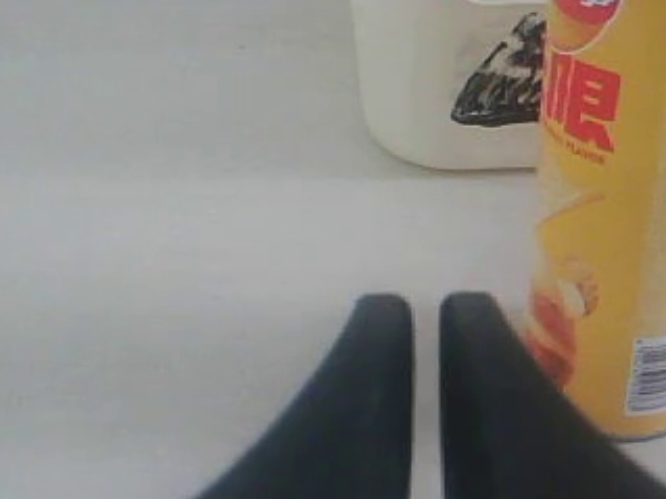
Q: What's the length of the vector from point (30, 236) to point (364, 124)? Answer in centimetres.
A: Approximately 16.7 cm.
Q: How far does point (30, 236) lie from the point of view of this shot? Answer in centimetres.
A: Approximately 45.7 cm.
Q: Which is further into the scene, point (564, 124) or point (364, 124)?
A: Point (364, 124).
Q: Estimate depth: point (589, 347). Answer in centimetres.
A: Approximately 32.7 cm.
Q: Not the pixel distance, the real one: how far is point (276, 320) from point (564, 124)? Answer in centimetres.
A: Approximately 16.0 cm.
Q: depth from camera for point (205, 61)
Answer in centimetres.
A: Approximately 58.3 cm.
Q: From where this photo was taken, how far away is point (276, 320)? Answer in centimetres.
A: Approximately 40.6 cm.
